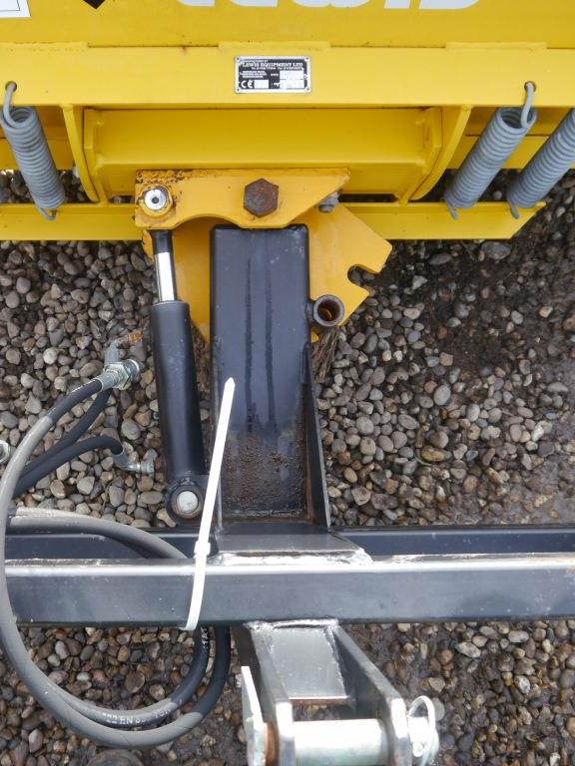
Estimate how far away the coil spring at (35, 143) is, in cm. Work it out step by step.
Edge pixels: (5, 86), (56, 211)
Physical size ≈ 15.0 cm
Size in pixels = sqrt((56 - 5)^2 + (211 - 86)^2) = 135 px
Focal length ≈ 830 px
Depth = focal length * physical size / size in pixels = 830 * 15.0 / 135 = 92.2 cm
